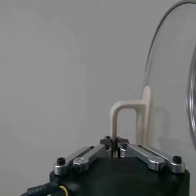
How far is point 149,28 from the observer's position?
509mm

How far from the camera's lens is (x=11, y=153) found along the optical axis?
61.1cm

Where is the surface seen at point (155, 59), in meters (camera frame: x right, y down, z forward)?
(0.171, -0.114, 0.511)

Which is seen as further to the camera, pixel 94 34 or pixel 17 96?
pixel 17 96

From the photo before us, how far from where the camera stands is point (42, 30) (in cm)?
54.3

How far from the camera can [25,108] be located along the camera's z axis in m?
0.585

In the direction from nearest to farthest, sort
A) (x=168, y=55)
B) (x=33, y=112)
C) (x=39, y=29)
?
(x=168, y=55)
(x=39, y=29)
(x=33, y=112)

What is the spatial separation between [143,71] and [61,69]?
0.835 feet

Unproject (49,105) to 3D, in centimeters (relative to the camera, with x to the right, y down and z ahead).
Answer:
(-15.8, 2.5, 57.6)

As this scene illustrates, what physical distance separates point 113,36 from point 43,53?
22.3 centimetres

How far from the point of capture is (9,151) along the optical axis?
61.3 cm

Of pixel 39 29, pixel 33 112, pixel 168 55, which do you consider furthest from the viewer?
pixel 33 112

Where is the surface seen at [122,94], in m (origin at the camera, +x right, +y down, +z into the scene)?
(0.078, -0.009, 0.547)

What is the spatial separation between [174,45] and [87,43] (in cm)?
25.4

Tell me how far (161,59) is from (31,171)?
0.570m

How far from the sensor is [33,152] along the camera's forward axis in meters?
0.604

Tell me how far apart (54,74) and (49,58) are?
0.051 meters

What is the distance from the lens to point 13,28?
0.550 m

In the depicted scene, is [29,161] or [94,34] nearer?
[94,34]

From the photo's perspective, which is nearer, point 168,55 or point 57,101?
point 168,55

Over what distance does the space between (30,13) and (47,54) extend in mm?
130

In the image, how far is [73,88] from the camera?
0.560 metres

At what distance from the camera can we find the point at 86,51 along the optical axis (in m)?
0.538
